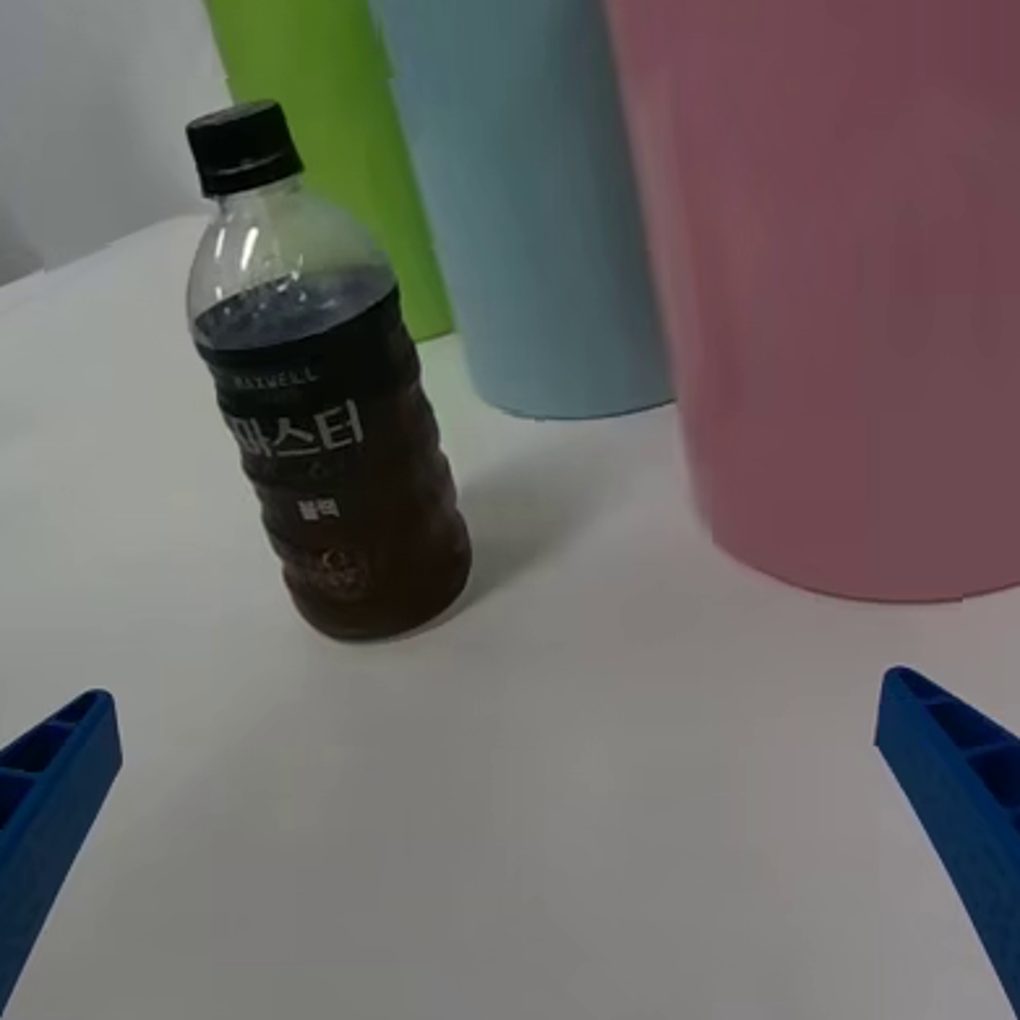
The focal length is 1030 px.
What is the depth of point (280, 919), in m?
0.272
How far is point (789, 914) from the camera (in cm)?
24.3
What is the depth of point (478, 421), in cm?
50.5
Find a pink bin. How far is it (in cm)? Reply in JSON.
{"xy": [883, 147], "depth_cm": 26.3}
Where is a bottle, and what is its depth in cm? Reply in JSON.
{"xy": [306, 340], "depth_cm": 31.0}
